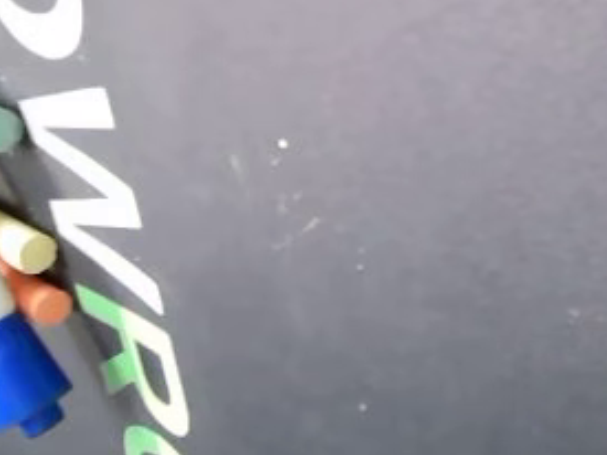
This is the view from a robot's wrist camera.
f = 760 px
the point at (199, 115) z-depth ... 131 mm
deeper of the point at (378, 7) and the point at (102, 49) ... The point at (102, 49)
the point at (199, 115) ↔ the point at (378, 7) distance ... 47 mm
